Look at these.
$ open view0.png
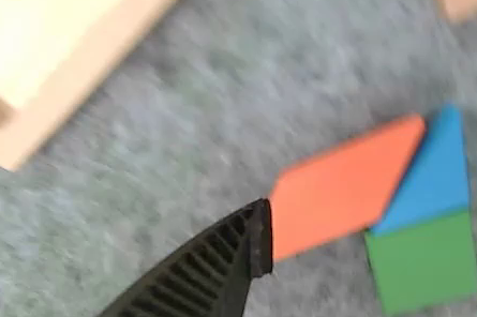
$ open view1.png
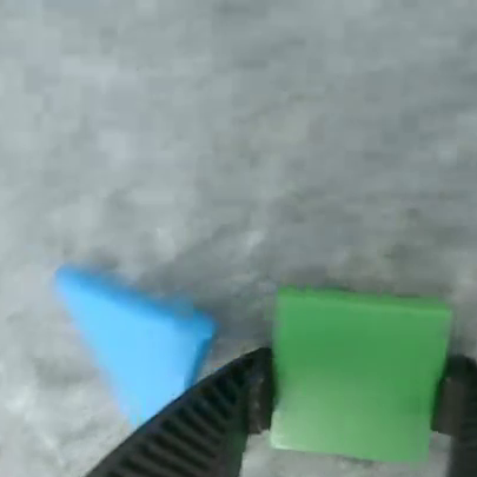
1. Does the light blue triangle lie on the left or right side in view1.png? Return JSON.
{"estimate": "left"}
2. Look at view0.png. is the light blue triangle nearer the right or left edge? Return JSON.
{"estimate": "right"}
